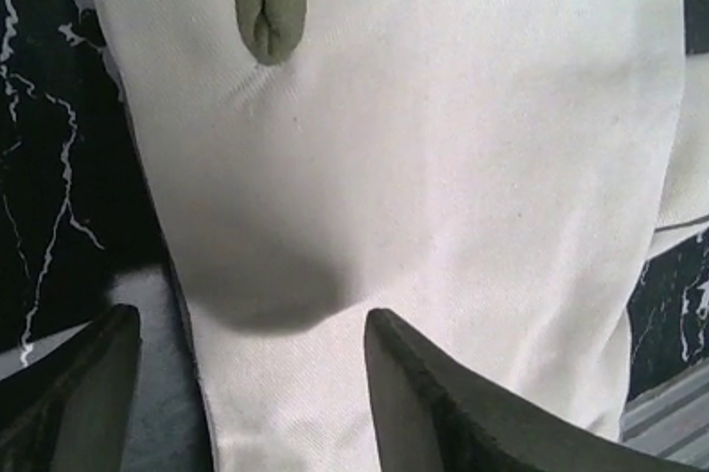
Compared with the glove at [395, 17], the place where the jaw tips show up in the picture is lower.
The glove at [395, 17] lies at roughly 133mm from the camera.
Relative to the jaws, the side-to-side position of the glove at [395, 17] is 27mm right.
